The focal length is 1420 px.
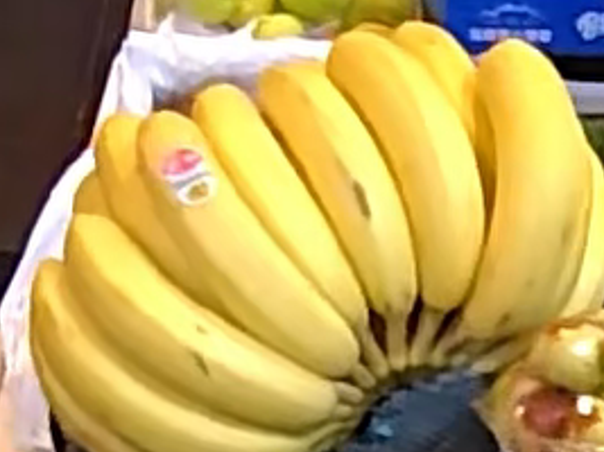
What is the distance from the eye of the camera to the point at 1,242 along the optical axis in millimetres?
1942

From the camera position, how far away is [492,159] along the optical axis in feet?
2.39

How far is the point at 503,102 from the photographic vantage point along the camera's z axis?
2.397ft

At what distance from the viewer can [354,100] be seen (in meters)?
0.73

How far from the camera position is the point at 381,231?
2.328 feet

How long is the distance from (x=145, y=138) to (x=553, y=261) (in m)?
0.22

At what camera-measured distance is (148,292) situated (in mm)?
678

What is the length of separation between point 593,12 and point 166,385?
92.9 centimetres

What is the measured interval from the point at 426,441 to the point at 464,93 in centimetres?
20.8

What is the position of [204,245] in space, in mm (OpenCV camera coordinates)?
(-47, 9, 686)

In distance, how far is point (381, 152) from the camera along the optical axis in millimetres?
715

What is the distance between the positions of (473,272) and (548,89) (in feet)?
0.34

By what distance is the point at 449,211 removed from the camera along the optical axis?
70.2 centimetres

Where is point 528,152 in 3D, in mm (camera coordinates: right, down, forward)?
(114, -37, 714)

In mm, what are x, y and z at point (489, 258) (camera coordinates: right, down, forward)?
(94, 16, 705)

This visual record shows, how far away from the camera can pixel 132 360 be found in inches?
26.69
